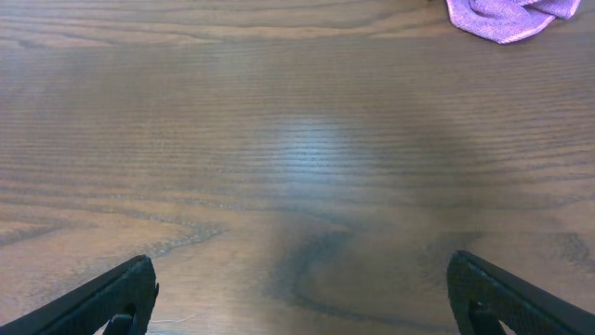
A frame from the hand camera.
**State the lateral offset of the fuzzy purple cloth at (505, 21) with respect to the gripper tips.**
Right: 7.1 inches.

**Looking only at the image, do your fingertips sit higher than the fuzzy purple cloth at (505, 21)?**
No.

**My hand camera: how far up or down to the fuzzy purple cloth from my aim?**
Up: 3.1 inches.

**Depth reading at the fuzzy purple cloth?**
About 10.1 inches.

